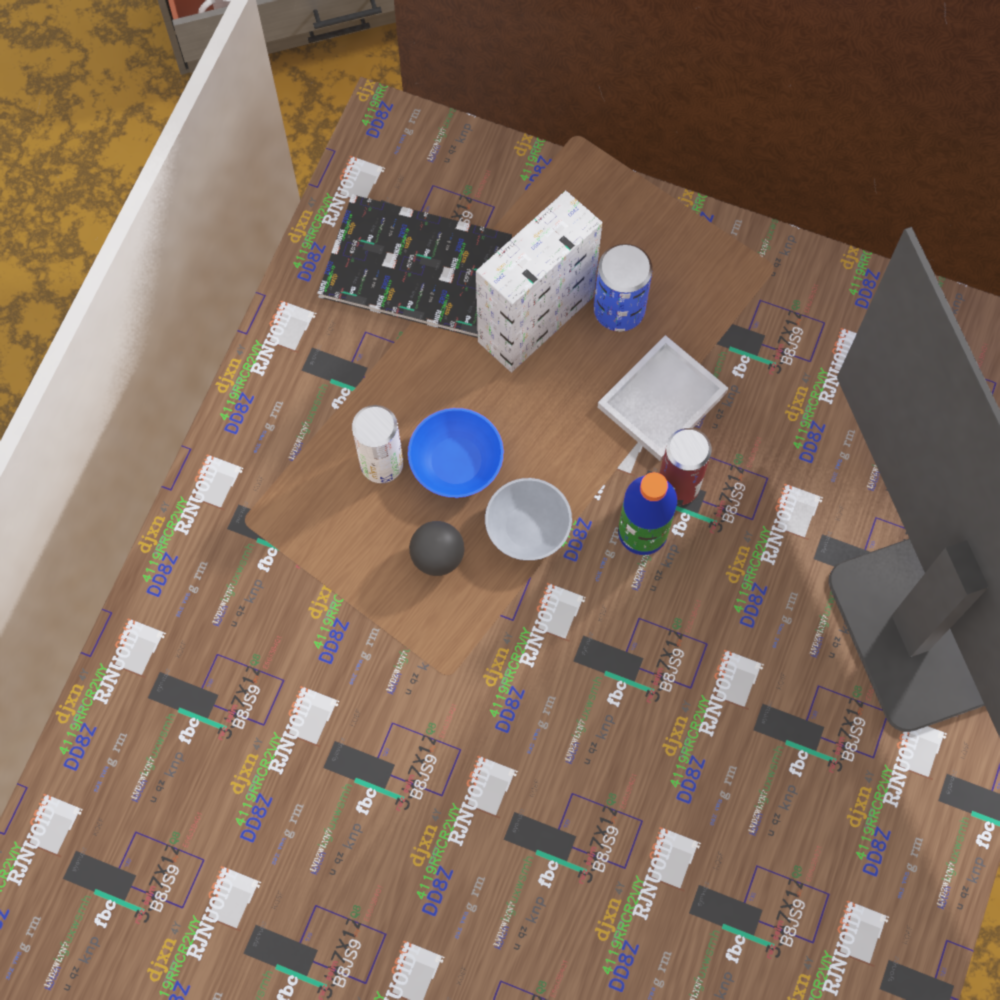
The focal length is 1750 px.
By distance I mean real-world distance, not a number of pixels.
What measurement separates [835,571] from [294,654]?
2.171ft

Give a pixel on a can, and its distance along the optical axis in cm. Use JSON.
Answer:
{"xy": [378, 443], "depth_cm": 204.2}

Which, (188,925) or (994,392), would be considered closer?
(188,925)

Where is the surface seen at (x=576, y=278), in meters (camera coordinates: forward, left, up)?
(2.140, -0.094, 0.272)

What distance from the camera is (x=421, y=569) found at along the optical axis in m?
2.091

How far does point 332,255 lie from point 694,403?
0.504 metres

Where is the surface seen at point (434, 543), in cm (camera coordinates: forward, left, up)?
(207.1, 7.8, -5.2)

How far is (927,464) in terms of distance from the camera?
1894 millimetres

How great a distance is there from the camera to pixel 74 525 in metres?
2.356

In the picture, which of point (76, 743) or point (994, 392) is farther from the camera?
point (994, 392)

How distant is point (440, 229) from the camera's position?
226.9cm

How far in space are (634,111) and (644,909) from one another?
43.57 inches

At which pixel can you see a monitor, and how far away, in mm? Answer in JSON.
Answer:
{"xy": [936, 499], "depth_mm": 1902}

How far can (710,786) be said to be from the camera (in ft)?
6.705

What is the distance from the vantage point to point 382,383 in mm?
2211

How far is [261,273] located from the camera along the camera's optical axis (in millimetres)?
2754

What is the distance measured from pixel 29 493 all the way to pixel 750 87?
1.062m

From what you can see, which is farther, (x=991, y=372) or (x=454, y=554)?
(x=991, y=372)

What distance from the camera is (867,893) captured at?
2.003m
